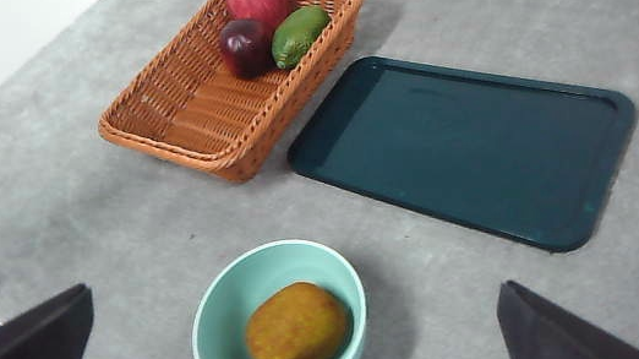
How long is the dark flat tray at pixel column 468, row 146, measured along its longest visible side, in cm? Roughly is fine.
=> 27
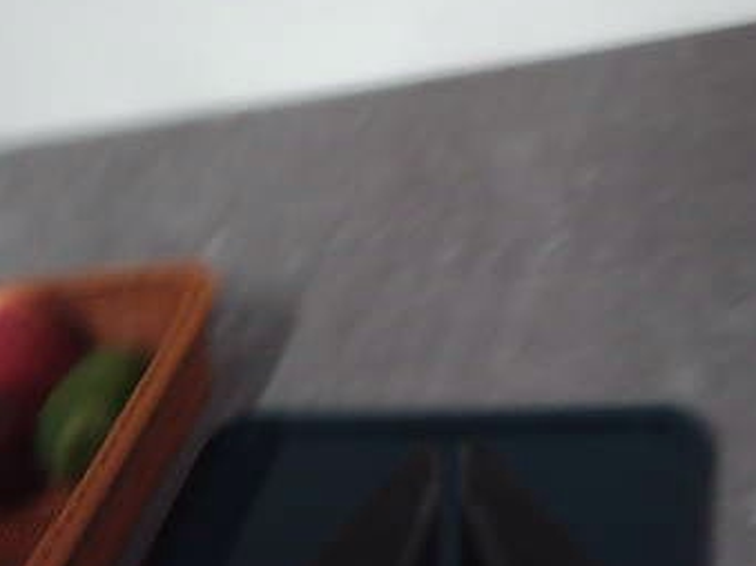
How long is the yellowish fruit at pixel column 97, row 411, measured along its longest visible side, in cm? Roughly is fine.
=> 7
